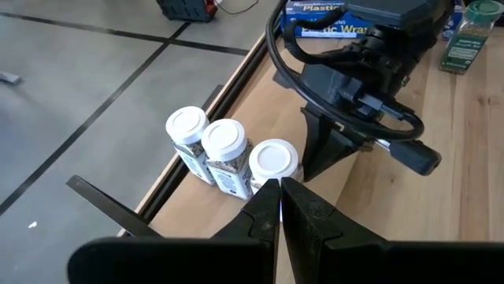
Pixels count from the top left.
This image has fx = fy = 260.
- Tell me whether the lid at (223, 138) has to head closer to the camera or farther from the camera to reach the green-lidded jar at (475, 35).
- farther
- does moving the green-lidded jar at (475, 35) to the white-capped jar at (187, 122) mean bringing it closer to the camera or farther from the camera?
- closer
- Getting the green-lidded jar at (475, 35) to the white-capped jar at (187, 122) means moving it which way on screen, right or left?
- left
